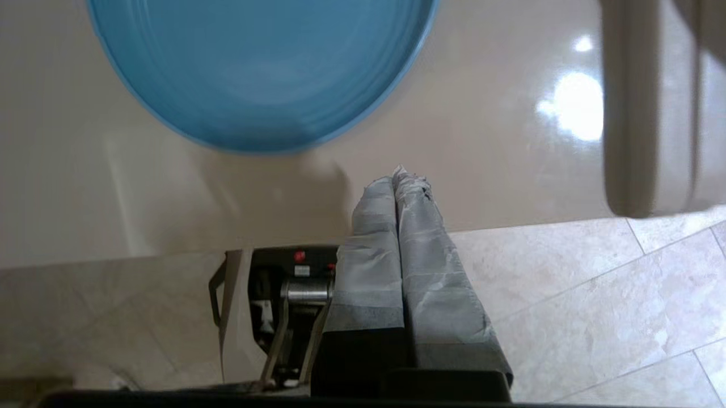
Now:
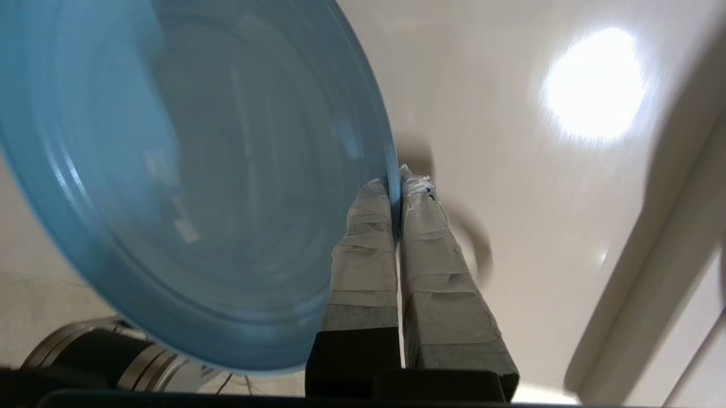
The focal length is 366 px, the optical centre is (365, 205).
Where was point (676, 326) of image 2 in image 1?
[656, 65]
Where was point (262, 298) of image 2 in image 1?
[315, 202]
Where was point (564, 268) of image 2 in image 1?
[555, 79]
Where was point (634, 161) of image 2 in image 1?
out of view
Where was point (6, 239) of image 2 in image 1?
[101, 217]
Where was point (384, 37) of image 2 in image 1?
out of view
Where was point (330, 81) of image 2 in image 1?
out of view
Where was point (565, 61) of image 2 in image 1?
out of view
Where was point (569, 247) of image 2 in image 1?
[551, 58]
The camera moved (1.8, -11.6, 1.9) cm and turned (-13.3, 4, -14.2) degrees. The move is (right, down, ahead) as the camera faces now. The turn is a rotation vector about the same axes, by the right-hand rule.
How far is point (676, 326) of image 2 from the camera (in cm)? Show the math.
In image 1: (656, 65)
Lens distortion: small
With the camera's turn undone = (656, 65) rotated by (13.3, -4, 14.2) degrees = (678, 49)
Parallax in y = 49 - 326 = -277 px
Pixels from centre = 49 - 205 = -156 px
Depth = (focal length * move down - pixels from centre * move ahead) / parallax = (366 * (-11.6) - (-156) * 1.9) / (-277) = (-4245.6 - (-296.4)) / (-277) = -3949.2 / (-277) = 14.3 cm
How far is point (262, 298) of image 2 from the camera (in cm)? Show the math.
In image 1: (315, 202)
Lens distortion: small
With the camera's turn undone = (315, 202) rotated by (13.3, -4, 14.2) degrees = (300, 99)
Parallax in y = 99 - 298 = -199 px
Pixels from centre = 99 - 205 = -106 px
Depth = (focal length * move down - pixels from centre * move ahead) / parallax = (366 * (-11.6) - (-106) * 1.9) / (-199) = (-4245.6 - (-201.4)) / (-199) = -4044.2 / (-199) = 20.3 cm
